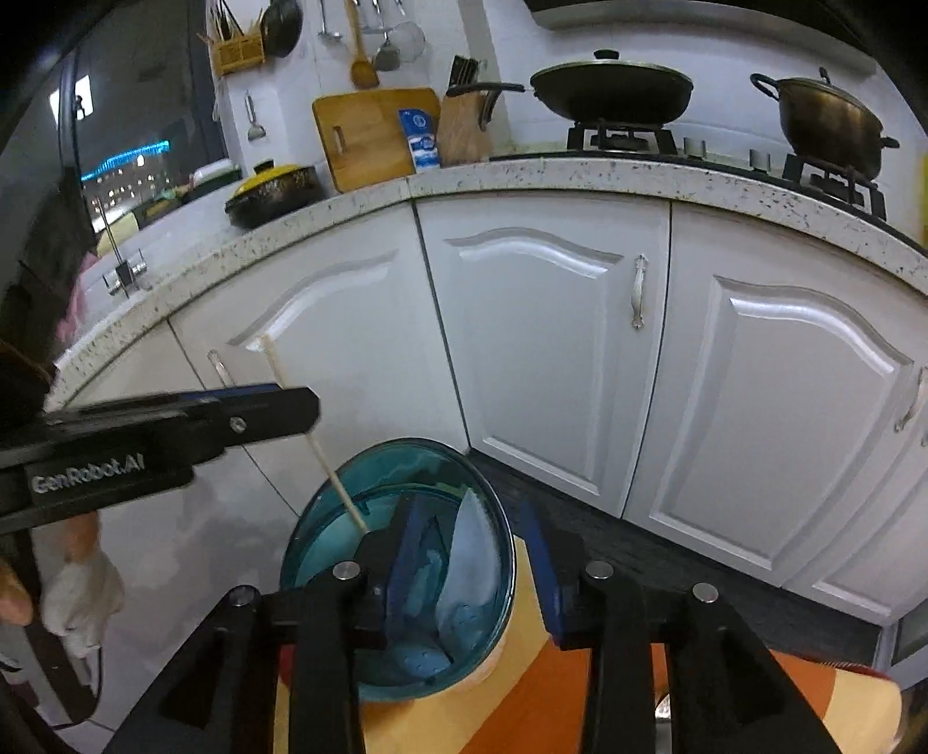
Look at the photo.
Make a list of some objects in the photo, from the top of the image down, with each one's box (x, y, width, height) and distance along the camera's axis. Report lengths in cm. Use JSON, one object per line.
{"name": "wooden cutting board", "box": [313, 88, 127, 105], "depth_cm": 67.7}
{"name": "wooden knife block", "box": [436, 92, 56, 75], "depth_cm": 73.9}
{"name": "blue white packet", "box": [398, 108, 42, 65], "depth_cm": 70.4}
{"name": "teal glass bowl", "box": [280, 438, 236, 264], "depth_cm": 17.7}

